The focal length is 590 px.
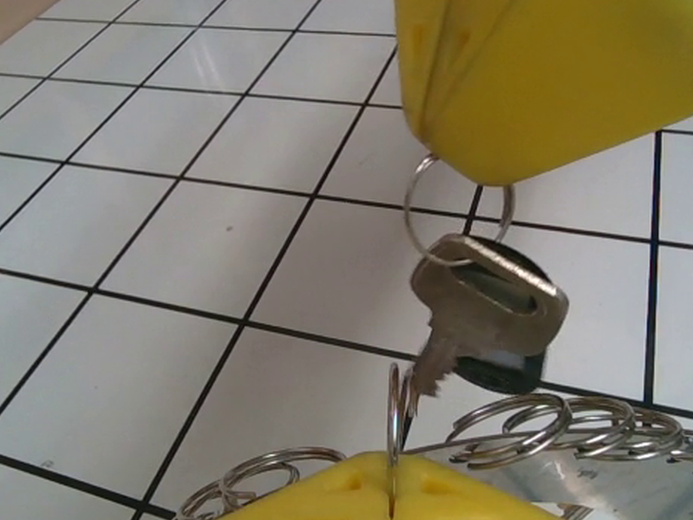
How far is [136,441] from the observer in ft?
0.915

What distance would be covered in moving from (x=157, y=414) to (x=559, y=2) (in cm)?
27.1

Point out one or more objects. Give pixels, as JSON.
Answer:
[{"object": "wire keyring", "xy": [392, 425]}, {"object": "small ring", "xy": [455, 201]}]

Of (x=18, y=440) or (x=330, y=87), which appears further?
(x=330, y=87)

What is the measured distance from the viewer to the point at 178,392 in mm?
293

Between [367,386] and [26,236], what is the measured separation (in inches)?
10.12

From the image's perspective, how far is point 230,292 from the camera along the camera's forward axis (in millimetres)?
331

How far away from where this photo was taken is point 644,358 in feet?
0.857

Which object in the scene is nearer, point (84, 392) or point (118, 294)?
point (84, 392)

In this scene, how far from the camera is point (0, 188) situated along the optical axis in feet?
1.422

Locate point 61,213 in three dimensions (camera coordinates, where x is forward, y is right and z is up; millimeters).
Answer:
(402, -188, 30)

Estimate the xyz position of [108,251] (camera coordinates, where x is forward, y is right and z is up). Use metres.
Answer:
(0.370, -0.146, 0.005)

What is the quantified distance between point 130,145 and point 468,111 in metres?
0.413

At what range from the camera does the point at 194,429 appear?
0.278 m

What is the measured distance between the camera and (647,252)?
30.1 cm

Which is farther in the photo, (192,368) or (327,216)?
(327,216)

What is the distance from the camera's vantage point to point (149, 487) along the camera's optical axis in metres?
0.262

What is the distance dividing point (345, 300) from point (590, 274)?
0.423 feet
